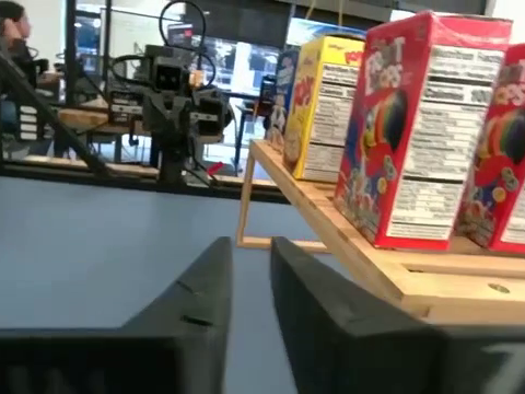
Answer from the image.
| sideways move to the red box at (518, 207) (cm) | right: 16 |
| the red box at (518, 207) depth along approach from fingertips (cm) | 9 |
